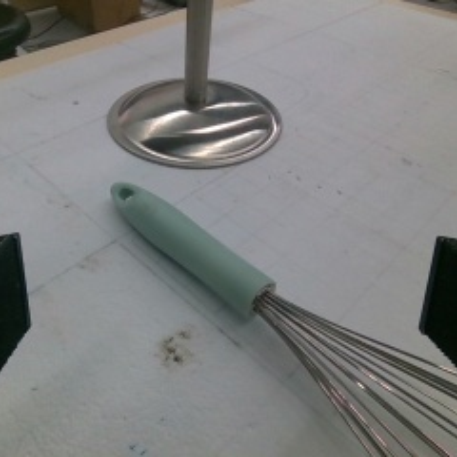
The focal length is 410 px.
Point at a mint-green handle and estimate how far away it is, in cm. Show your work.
Position in the image: (172, 233)
Edges: (175, 259), (199, 227)
Apparent span = sqrt((199 - 175)^2 + (259 - 227)^2) = 40 px
Physical span ≈ 2.2 cm
Distance from the camera = focal length * physical span / apparent span = 410 * 2.2 / 40 = 22.6 cm
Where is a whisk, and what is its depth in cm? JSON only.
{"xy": [414, 412], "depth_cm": 18.1}
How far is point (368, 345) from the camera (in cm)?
20.2
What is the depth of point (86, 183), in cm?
29.1
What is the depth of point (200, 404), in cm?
18.2
